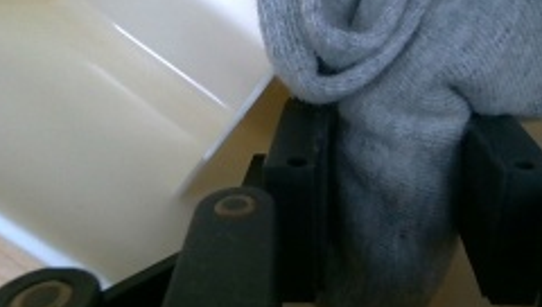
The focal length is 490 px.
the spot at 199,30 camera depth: 133 mm
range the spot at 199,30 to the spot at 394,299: 86 mm
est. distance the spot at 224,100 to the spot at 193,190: 42 mm
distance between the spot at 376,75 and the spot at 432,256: 32 mm
